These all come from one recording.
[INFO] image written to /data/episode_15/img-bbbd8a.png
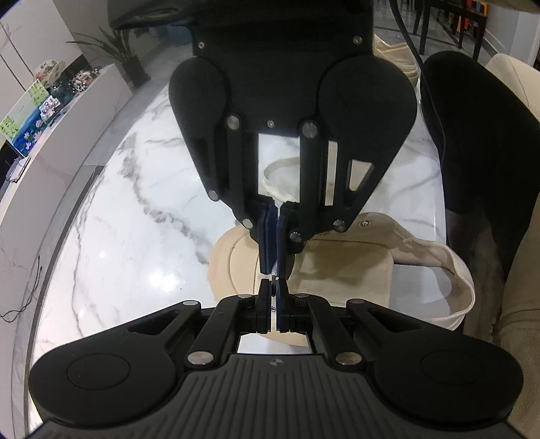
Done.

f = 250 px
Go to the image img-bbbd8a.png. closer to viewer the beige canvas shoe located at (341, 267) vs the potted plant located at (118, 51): beige canvas shoe
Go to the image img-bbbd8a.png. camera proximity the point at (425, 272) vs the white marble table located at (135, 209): point at (425, 272)
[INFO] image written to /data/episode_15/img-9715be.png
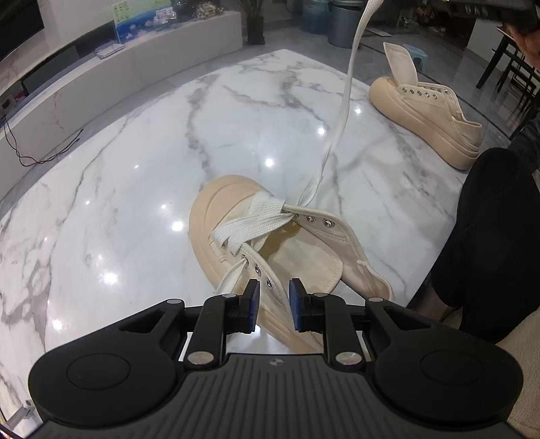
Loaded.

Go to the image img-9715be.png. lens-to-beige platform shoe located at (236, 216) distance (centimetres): 22.4
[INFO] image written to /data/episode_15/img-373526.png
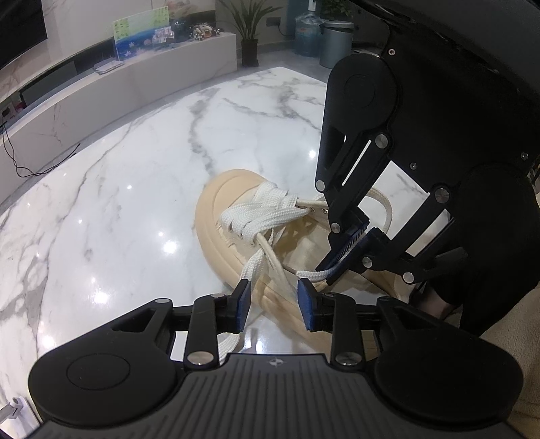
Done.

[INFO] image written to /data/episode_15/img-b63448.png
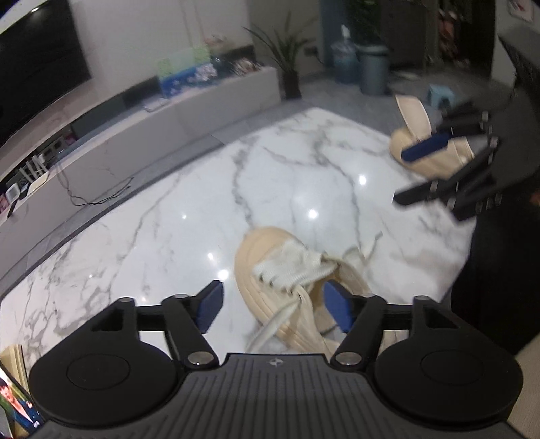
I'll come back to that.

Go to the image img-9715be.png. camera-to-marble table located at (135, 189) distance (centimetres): 32.0
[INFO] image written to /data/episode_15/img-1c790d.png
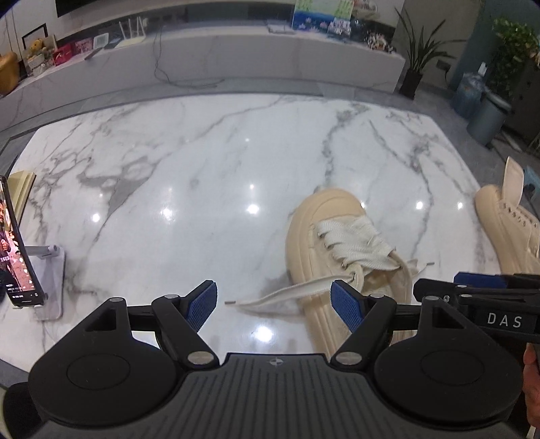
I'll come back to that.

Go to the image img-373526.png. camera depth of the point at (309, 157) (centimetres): 38.1
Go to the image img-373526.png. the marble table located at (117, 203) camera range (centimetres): 31.1
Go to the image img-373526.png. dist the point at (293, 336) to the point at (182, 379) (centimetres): 19.2
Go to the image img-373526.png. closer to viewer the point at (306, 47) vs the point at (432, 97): point at (432, 97)
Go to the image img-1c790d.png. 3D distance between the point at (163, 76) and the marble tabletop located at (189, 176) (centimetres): 135.0
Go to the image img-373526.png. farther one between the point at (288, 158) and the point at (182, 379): point at (288, 158)
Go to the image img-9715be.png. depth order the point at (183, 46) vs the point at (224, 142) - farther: point at (183, 46)
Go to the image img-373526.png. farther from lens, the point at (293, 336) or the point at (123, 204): point at (123, 204)
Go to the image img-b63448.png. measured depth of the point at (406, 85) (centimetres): 193.9
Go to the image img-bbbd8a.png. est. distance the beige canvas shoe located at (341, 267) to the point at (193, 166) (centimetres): 26.5
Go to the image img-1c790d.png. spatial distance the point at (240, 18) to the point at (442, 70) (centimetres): 173.7
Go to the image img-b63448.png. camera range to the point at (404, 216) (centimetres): 39.0
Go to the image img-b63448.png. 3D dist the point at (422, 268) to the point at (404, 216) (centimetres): 10.6
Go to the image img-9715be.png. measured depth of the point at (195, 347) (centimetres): 6.7
